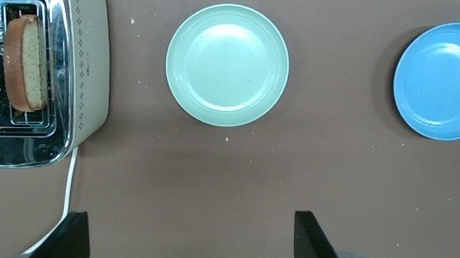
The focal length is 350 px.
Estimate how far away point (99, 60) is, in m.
0.513
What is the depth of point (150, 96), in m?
0.590
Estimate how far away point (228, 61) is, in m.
0.579
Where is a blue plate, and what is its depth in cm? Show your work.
Position in the image: (448, 80)
Edges: (446, 23), (446, 140)
Apparent size = 140 − 23 = 117 px
True size ≈ 19.7 cm
Depth = focal length × true size / apparent size = 350 × 19.7 / 117 = 58.9 cm
